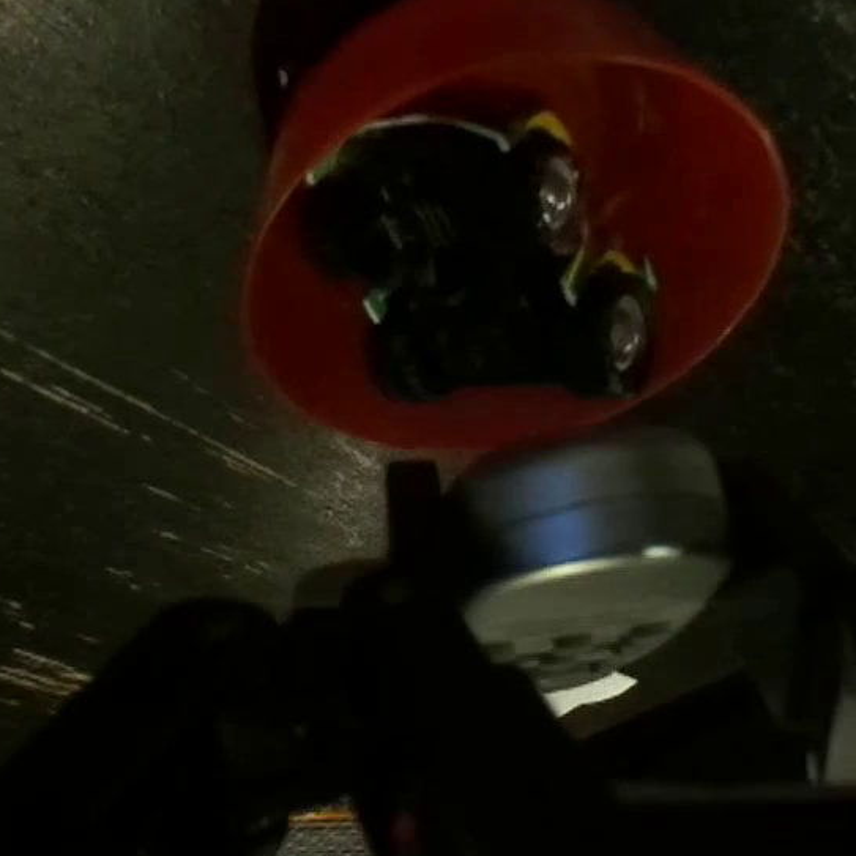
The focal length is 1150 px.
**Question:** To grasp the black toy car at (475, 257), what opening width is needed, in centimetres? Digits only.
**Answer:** 6.7

